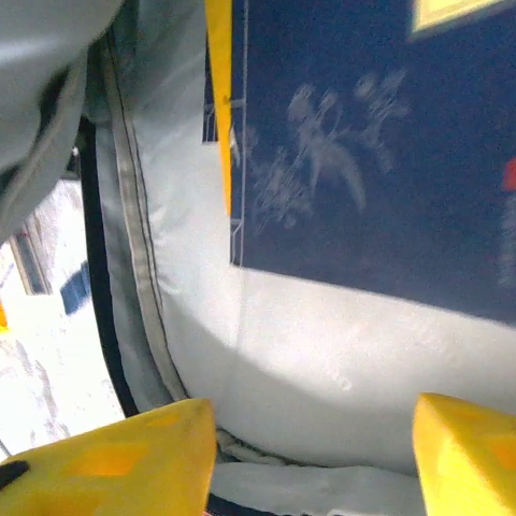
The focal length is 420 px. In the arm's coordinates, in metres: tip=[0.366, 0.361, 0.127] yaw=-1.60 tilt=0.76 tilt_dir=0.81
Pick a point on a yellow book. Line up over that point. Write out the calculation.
Yellow book: at (219, 86)
Spot straight below the gripper: (430, 358)
Error right in the picture ~ -0.082 m
Error up in the picture ~ 0.113 m
Picture right, in the arm's axes = (cos(yaw), sin(yaw)) = (cos(-1.60), sin(-1.60)) = (-0.029, -1.000)
Picture up, in the arm's axes = (-sin(yaw), cos(yaw)) = (1.000, -0.029)
Move = error right * picture right + error up * picture up = -0.082 * (-0.029, -1.000) + 0.113 * (1.000, -0.029) = (0.115, 0.079) m
Goal = tip + move = (0.366, 0.361) + (0.115, 0.079) = (0.481, 0.440) m
Length of the move = sqrt(0.115**2 + 0.079**2) = 0.140 m
Lined up already (within 0.02 m)? 0.140 >= 0.02, so no
